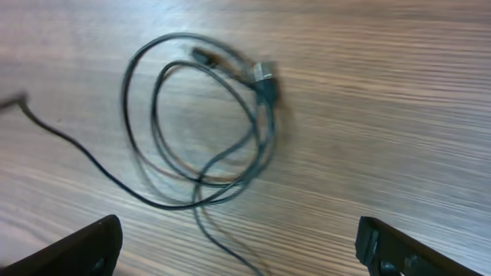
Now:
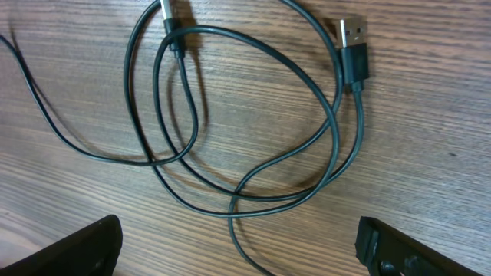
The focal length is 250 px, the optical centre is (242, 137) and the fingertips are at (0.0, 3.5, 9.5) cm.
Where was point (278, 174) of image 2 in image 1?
[226, 165]
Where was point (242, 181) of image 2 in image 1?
[202, 171]
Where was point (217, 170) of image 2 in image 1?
[184, 164]
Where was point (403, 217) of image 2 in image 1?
[313, 195]
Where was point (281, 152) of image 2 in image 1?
[226, 149]
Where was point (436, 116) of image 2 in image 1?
[319, 121]
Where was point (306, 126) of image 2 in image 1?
[240, 129]
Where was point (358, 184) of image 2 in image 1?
[280, 171]
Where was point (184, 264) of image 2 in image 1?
[161, 248]
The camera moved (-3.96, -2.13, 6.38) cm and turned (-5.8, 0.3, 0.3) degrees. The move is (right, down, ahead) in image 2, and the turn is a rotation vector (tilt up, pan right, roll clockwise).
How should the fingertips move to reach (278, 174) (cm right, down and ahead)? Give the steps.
In image 1: (226, 165)
Lens distortion: small
Without the rotation = (226, 165) rotated by (5.8, -0.3, -0.3) degrees = (225, 140)
Parallax in x = 225 - 278 = -53 px
Pixels from centre = 225 - 242 = -17 px
Depth = (focal length * move right - pixels from centre * move ahead) / parallax = (250 * (-3.96) - (-17) * 6.38) / (-53) = (-990 - (-108.46)) / (-53) = -881.54 / (-53) = 16.6 cm
Right of the camera = (x - centre x) * depth / focal length = (278 - 242) * 16.6 / 250 = 2.4 cm
Down from the camera = (y - centre y) * depth / focal length = (174 - 137) * 16.6 / 250 = 2.5 cm
From the fingertips = (right, down, depth) - fingertips = (2.4, 2.5, 16.6) - (0.0, 3.5, 9.5) = (2.4, -1.0, 7.1) cm
Between the fingers? no
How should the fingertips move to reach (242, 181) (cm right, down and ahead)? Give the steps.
In image 1: (202, 171)
Lens distortion: small
Without the rotation = (202, 171) rotated by (5.8, -0.3, -0.3) degrees = (201, 146)
Parallax in x = 201 - 242 = -41 px
Pixels from centre = 201 - 242 = -41 px
Depth = (focal length * move right - pixels from centre * move ahead) / parallax = (250 * (-3.96) - (-41) * 6.38) / (-41) = (-990 - (-261.58)) / (-41) = -728.42 / (-41) = 17.8 cm
Right of the camera = (x - centre x) * depth / focal length = (242 - 242) * 17.8 / 250 = 0.0 cm
Down from the camera = (y - centre y) * depth / focal length = (181 - 137) * 17.8 / 250 = 3.1 cm
From the fingertips = (right, down, depth) - fingertips = (0.0, 3.1, 17.8) - (0.0, 3.5, 9.5) = (0.0, -0.4, 8.3) cm
Between the fingers? no
